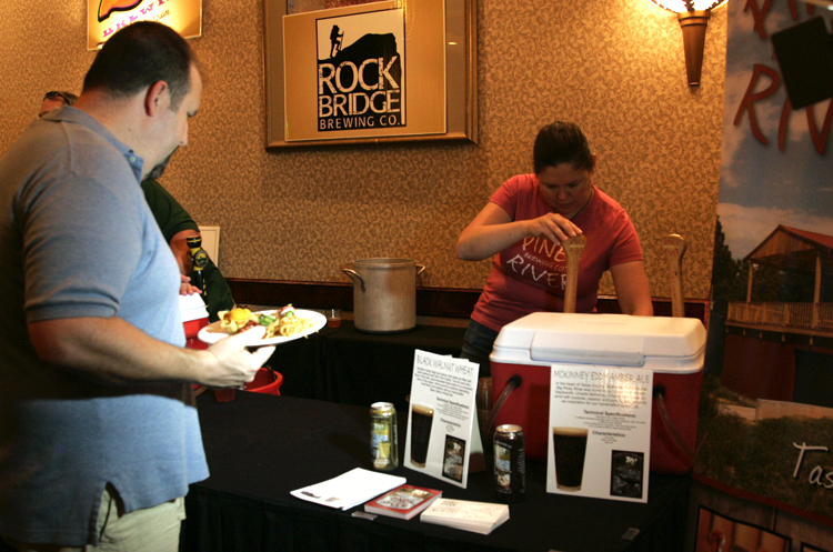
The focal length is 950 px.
The surface at (x=792, y=56) or the plate of food at (x=264, y=325): which one is farther away from the camera?
The plate of food at (x=264, y=325).

How far away does the surface at (x=792, y=377) sit from the point where this was shot? Round it.
6 feet.

At what distance from the camera does the food on plate at (x=270, y=321) appear? Round it.
7 feet.

How far back from the lens is the brochure at (x=600, y=432)? Round it.
6 feet.

How far does the surface at (x=590, y=266) lie from the point of view of this shot? Round it.
9 feet.

Compute the depth of the surface at (x=8, y=330) in camera coordinates. Round it.
5 feet.

If I drew a straight line from the food on plate at (x=270, y=321) to the surface at (x=8, y=330), how long would it be? Round it.
2 feet.

